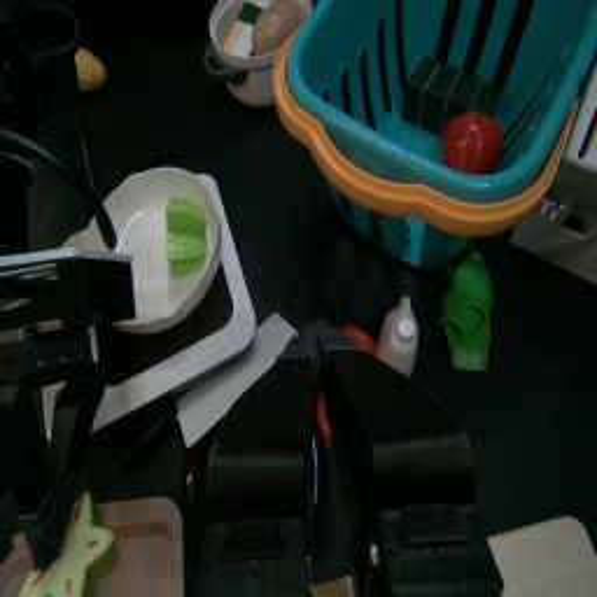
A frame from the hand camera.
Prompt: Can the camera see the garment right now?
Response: no

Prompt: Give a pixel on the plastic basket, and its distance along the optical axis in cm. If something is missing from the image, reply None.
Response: (374, 143), 22.2 cm

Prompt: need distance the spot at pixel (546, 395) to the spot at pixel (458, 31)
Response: around 27.9 cm

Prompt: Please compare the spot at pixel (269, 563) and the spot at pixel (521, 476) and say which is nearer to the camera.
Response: the spot at pixel (269, 563)

